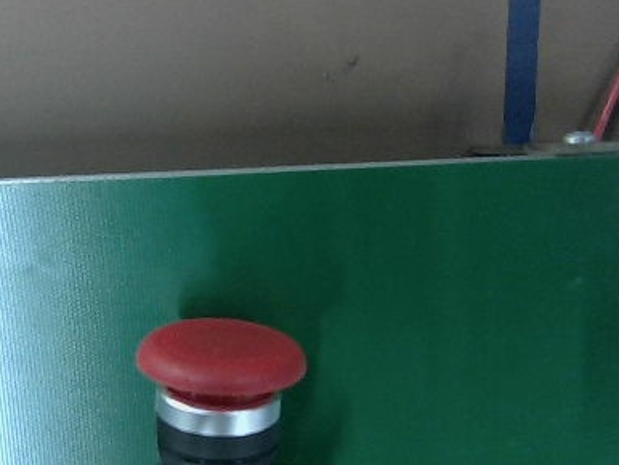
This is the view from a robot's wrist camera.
depth of the red button @ (218, 361)
Answer: I'd say 17.1cm.
Okay, and how long is the red button @ (218, 361)?
Answer: Best guess, 4.1cm.
